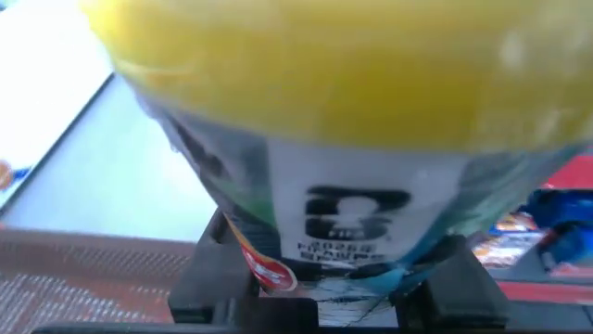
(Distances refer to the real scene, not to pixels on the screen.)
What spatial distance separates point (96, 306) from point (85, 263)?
0.062 metres

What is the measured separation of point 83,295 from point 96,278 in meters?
0.026

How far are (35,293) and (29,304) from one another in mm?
14

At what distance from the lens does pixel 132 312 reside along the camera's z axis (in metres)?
0.406

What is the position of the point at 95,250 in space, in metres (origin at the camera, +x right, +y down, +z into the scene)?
(-0.259, 0.105, 0.389)

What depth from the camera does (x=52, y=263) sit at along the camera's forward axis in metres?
0.419

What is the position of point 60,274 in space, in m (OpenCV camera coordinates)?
(-0.337, 0.150, 0.430)

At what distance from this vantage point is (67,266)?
41.8cm

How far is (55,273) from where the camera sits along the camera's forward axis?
1.411ft

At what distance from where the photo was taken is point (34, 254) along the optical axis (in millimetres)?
411

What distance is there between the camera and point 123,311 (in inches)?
15.96

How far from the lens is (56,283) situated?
0.427 meters

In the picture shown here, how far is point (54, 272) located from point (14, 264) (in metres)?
0.057

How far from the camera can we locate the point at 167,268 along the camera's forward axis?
1.291 ft

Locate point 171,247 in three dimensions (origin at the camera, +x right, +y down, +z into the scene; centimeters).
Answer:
(-15.1, 9.4, 36.6)

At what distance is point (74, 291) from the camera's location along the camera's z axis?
42.2 cm
